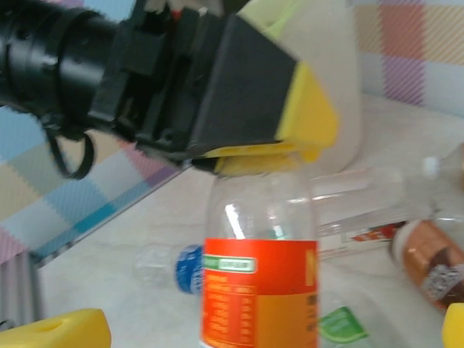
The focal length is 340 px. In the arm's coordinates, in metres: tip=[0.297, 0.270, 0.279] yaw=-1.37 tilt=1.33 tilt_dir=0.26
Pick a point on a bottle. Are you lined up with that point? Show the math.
Bottle: pixel (258, 345)
Spot straight below the gripper: below the image
Error right in the image ≈ -0.020 m
Error up in the image ≈ 0.017 m
Image right, in the arm's axes = (cos(yaw), sin(yaw)) = (cos(-1.37), sin(-1.37)) = (0.199, -0.980)
Image up, in the arm's axes = (-sin(yaw), cos(yaw)) = (0.980, 0.199)
Move = error right * image right + error up * image up = -0.020 * (0.199, -0.980) + 0.017 * (0.980, 0.199) = (0.013, 0.023) m
Goal = tip + move = (0.297, 0.270) + (0.013, 0.023) = (0.310, 0.293) m
Distance to move = sqrt(0.013^2 + 0.023^2) = 0.026 m
Lined up (within 0.02 m)? 0.026 >= 0.02, so no
